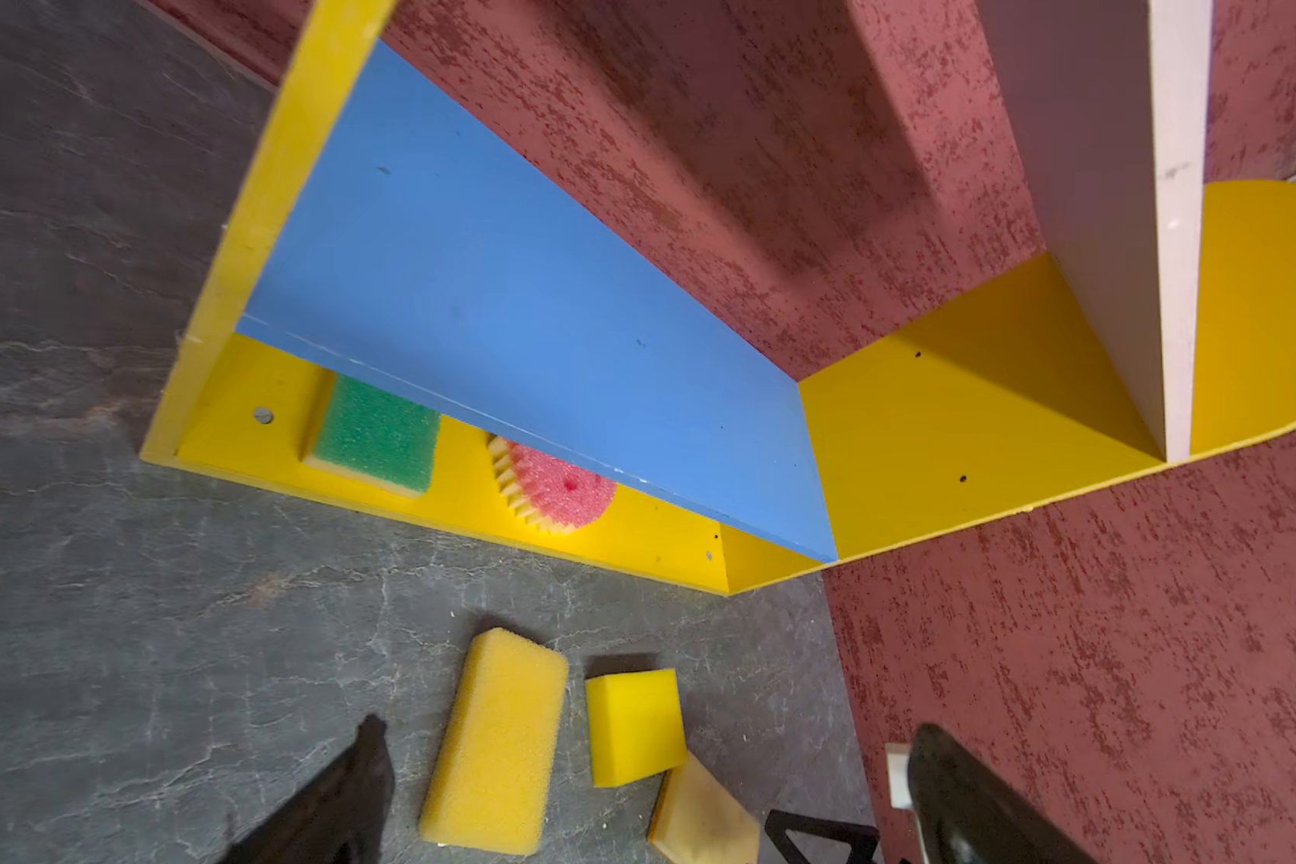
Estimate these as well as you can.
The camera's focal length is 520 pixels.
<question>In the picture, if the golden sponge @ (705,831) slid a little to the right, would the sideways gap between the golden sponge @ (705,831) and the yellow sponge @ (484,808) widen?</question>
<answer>yes</answer>
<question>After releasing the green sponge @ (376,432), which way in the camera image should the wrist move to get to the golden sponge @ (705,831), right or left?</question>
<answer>right</answer>
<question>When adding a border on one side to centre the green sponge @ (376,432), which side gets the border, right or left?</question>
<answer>left</answer>
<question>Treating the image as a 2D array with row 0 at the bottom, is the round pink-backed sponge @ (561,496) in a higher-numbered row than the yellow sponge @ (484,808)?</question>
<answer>yes</answer>
